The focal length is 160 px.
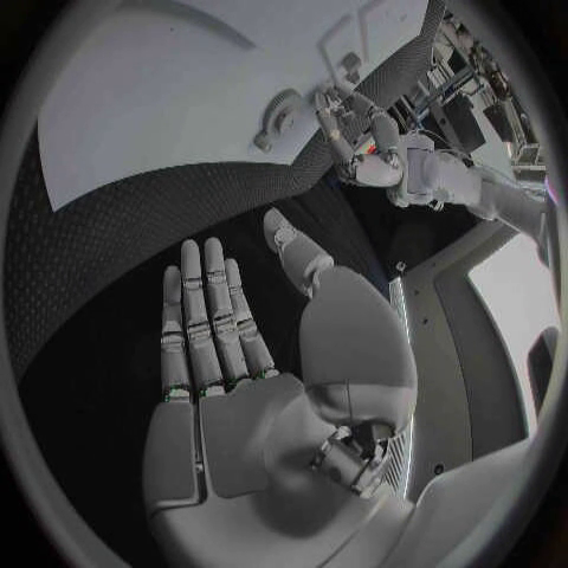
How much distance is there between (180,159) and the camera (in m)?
0.12

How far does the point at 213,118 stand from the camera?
0.364 feet

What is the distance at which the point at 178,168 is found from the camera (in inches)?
5.06

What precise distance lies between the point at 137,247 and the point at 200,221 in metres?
0.11

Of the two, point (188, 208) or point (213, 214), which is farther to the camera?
point (213, 214)

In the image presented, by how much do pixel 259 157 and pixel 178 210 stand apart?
138 mm

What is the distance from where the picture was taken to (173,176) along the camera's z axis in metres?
0.13

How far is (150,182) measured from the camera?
0.11 meters

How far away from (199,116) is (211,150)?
0.04 metres

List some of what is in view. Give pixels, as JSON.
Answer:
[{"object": "board", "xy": [154, 107]}]

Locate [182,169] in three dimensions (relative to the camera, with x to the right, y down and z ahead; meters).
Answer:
(-0.103, -0.097, 0.134)

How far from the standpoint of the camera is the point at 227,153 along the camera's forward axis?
16.5 cm

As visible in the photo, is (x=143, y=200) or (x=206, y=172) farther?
(x=206, y=172)

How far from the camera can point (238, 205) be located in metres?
0.31

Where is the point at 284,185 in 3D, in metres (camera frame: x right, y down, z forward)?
(0.014, -0.221, 0.415)

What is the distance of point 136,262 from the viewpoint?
0.17 m

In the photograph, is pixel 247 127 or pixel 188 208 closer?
pixel 247 127

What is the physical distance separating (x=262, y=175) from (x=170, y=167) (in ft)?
0.63
